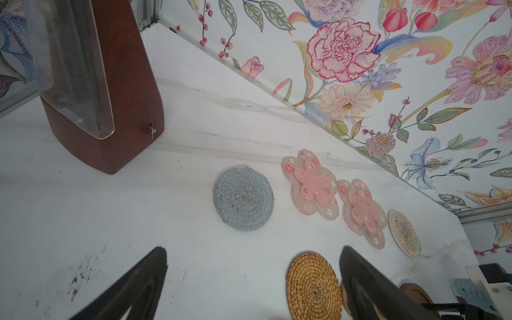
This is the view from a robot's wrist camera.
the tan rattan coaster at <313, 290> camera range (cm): 28.2
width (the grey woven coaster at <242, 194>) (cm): 10.4
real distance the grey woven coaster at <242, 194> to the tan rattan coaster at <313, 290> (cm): 17.9
